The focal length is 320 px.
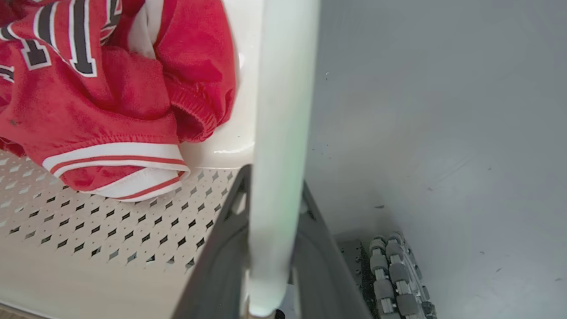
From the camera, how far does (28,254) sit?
0.19m

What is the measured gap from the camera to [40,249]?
19.7 cm

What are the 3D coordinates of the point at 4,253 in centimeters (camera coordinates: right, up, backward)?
(-17.9, -6.1, -18.9)

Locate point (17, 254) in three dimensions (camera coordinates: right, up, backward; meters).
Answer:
(-0.172, -0.061, -0.192)

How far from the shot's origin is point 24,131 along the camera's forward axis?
0.620 feet

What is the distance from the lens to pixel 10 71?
7.22 inches

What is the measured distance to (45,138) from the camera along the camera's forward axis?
0.19 metres

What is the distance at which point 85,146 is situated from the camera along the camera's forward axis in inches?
7.66

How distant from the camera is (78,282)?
179 millimetres

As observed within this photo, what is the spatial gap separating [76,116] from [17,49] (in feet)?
0.17

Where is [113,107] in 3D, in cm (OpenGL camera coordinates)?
(-11.3, 3.4, -20.3)

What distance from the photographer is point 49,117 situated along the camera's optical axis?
7.43 inches

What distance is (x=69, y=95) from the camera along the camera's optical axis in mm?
186
